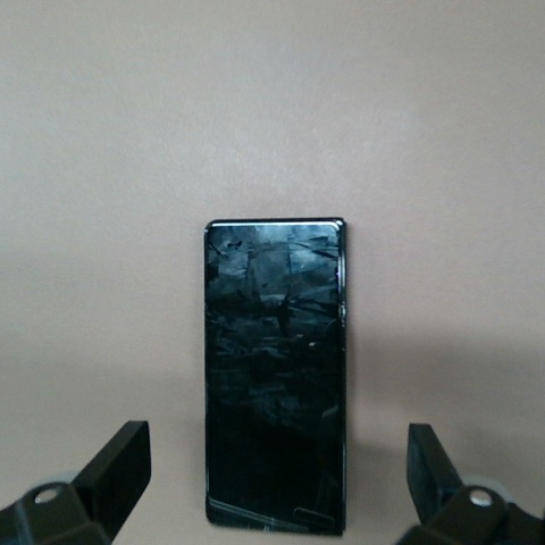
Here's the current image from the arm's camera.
(1) Do you know how far the fingertips are from the small black phone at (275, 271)?
[A] 369 millimetres [B] 80 millimetres [C] 172 millimetres
Solution: B
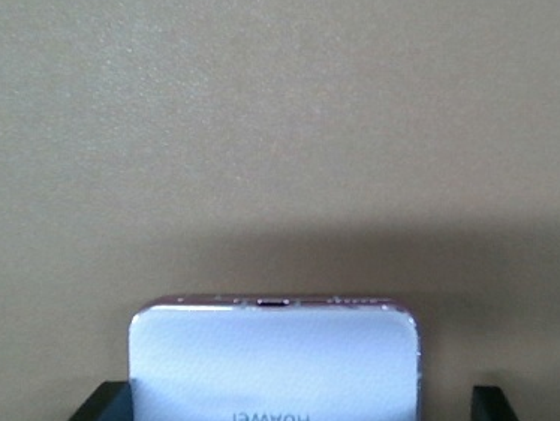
(2) Do you know how far the fingertips are from the phone? Give it in millimetres.
Solution: 19 millimetres
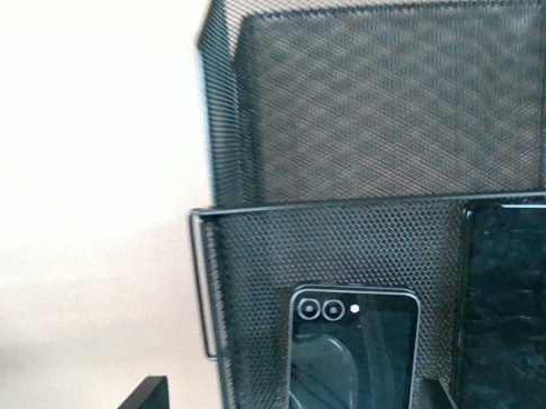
(3) Do you know how far the fingertips are from the small black phone at (351, 331)?
[A] 84 millimetres [B] 129 millimetres
Solution: A
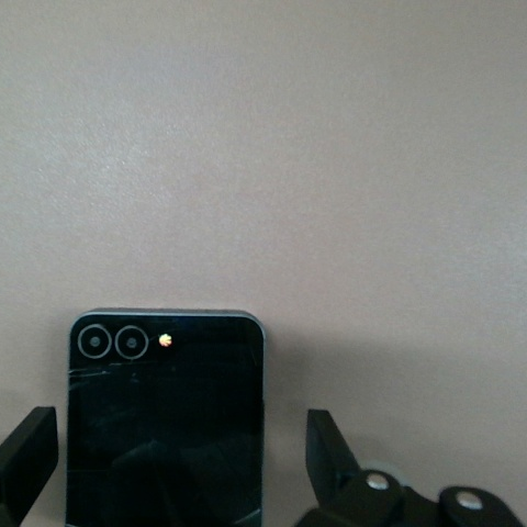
(4) Do you know how far the fingertips are from the small black phone? Give it in millimetres.
Solution: 14 millimetres
